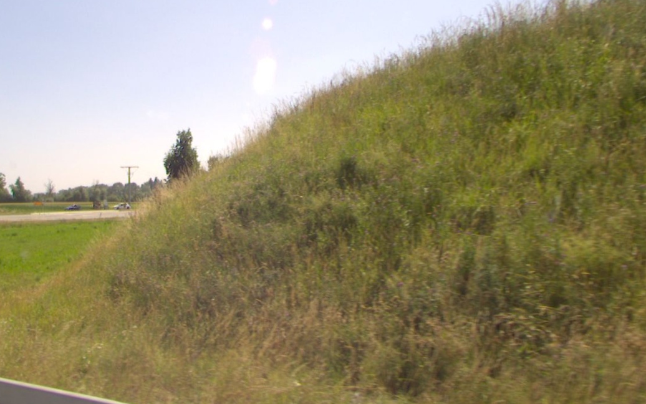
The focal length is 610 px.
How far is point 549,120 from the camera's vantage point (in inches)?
376

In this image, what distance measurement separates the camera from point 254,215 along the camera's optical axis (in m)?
11.9

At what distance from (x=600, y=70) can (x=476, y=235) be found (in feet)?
12.2

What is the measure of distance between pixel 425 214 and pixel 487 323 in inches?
99.1

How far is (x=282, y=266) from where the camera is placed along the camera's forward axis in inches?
401

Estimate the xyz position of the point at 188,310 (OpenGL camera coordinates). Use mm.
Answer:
(-2206, -1717, -9788)

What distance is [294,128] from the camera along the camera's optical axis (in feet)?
54.6

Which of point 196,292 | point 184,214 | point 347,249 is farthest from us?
point 184,214

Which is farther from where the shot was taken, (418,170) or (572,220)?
(418,170)

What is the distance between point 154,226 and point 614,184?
394 inches

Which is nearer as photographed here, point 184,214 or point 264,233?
point 264,233

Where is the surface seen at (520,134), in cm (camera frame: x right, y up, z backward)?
(293, 98, -1002)

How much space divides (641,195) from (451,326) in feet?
9.31

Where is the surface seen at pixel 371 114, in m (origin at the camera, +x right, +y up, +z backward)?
(1.00, 1.81, -13.61)

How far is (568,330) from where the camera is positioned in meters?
6.92

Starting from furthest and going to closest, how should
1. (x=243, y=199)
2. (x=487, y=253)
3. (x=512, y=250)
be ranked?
(x=243, y=199) > (x=512, y=250) > (x=487, y=253)

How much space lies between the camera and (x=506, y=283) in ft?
24.9

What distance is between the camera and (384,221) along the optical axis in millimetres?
9649

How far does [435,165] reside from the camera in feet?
33.6

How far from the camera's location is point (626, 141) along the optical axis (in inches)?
358

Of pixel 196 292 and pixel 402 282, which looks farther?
pixel 196 292

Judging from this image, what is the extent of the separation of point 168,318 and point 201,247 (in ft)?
9.01

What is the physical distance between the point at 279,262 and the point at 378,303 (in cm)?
227
